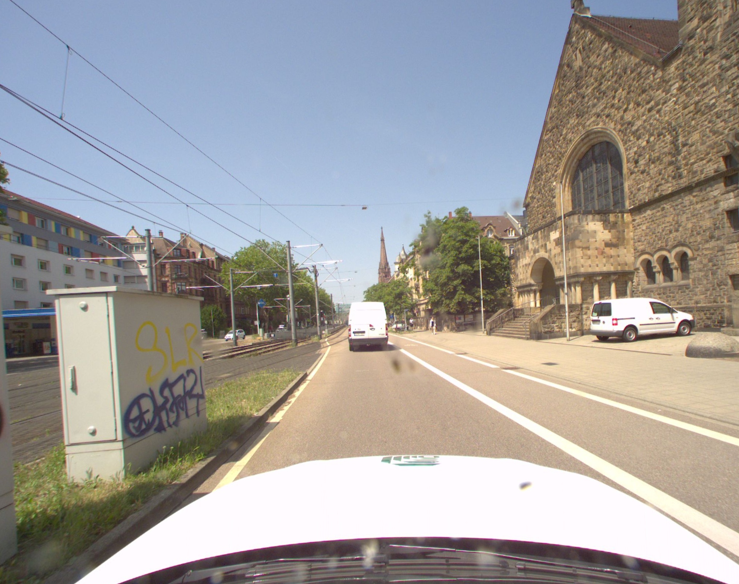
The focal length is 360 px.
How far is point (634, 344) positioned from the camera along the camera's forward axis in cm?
1228

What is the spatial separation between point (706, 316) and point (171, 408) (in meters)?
20.3

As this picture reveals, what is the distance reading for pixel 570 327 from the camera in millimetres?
18279

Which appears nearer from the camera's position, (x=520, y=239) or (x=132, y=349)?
(x=132, y=349)

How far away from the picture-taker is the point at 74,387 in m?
3.52

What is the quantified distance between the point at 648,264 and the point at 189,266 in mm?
75898

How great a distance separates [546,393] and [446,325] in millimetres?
29490

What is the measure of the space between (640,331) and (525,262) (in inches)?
442

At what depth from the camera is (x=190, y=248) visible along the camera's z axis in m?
80.5

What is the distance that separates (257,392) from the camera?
279 inches

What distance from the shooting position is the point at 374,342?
1753 cm

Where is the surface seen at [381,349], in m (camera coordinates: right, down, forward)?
(0.72, 2.88, 17.66)

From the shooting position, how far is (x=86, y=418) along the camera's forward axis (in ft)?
11.5

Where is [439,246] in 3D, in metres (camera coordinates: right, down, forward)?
(7.52, -4.61, 37.00)

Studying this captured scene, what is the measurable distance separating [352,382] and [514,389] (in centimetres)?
380

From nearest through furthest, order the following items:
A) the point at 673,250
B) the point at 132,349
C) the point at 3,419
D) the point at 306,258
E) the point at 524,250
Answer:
the point at 3,419
the point at 132,349
the point at 673,250
the point at 524,250
the point at 306,258

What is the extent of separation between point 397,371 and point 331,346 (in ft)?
37.6

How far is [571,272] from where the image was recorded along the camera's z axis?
18987mm

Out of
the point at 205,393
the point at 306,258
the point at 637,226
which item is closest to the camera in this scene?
the point at 205,393

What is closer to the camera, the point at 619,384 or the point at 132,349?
the point at 132,349

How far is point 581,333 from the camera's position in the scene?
18.2m

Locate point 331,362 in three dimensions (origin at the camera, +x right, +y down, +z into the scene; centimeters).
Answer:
(-134, 262, 1350)
